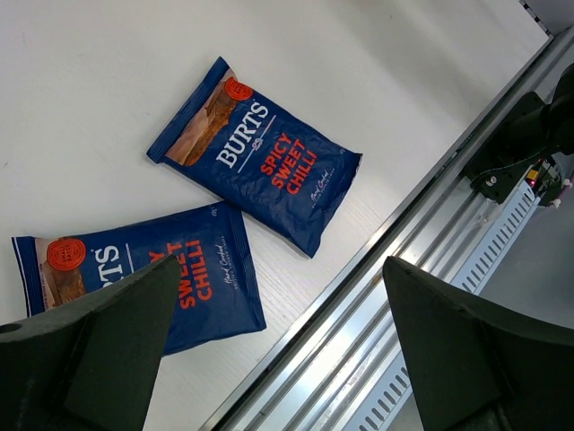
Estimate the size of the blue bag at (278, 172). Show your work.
Actual size ≈ 19.3 cm
Opposite edges: (183, 106), (334, 211)
Size in pixels = sqrt((334 - 183)^2 + (211 - 106)^2) = 184 px
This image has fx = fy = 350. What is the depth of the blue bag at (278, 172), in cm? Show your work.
Depth = focal length * actual size / size in pixels = 350 * 19.3 / 184 = 36.7 cm
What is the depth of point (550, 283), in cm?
47.3
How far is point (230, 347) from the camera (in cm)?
33.9
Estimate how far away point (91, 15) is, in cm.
36.2
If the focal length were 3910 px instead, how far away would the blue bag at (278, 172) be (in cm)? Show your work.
Depth = focal length * actual size / size in pixels = 3910 * 19.3 / 184 = 410.1 cm
